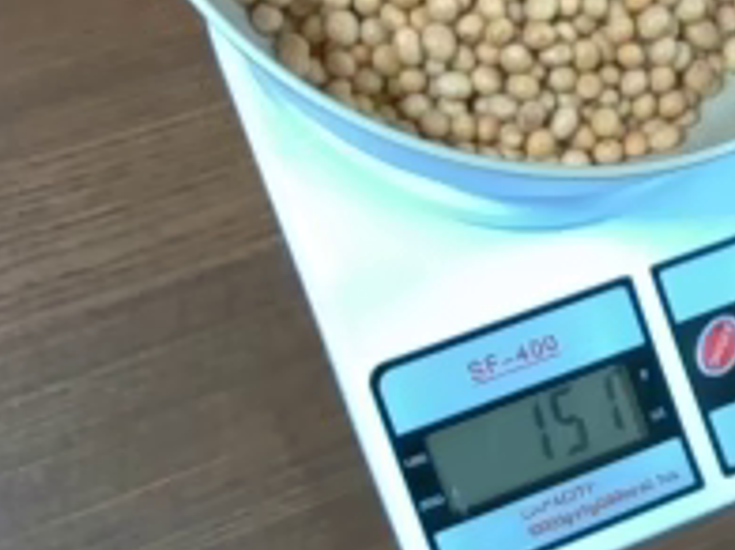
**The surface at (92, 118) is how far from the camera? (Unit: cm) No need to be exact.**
33 cm

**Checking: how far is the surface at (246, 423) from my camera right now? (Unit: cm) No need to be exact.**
31 cm

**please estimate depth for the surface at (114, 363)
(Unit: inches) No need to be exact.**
12 in

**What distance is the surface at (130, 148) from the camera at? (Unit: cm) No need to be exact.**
32 cm

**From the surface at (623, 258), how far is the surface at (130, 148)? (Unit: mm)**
126 mm

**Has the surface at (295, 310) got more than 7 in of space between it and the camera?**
yes

